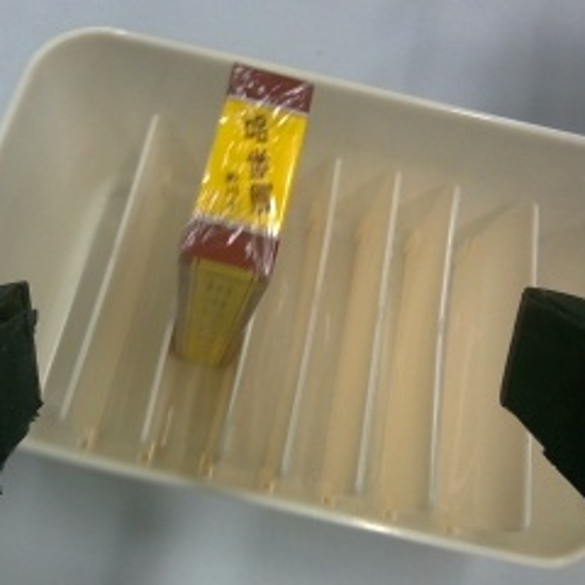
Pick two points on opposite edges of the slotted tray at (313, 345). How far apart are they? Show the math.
Real span ≈ 15.0 cm
Edges: (277, 504), (371, 90)
Apparent span = √((371 − 277)² + (504 − 90)²) = 425 px
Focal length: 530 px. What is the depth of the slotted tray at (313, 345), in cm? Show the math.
Depth = focal length × real span ÷ apparent span = 530 × 15.0 ÷ 425 = 18.7 cm
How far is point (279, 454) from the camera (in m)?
0.229
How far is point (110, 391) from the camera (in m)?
0.239
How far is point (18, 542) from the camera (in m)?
0.219
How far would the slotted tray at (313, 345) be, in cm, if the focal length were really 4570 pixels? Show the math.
Depth = focal length × real span ÷ apparent span = 4570 × 15.0 ÷ 425 = 161.3 cm
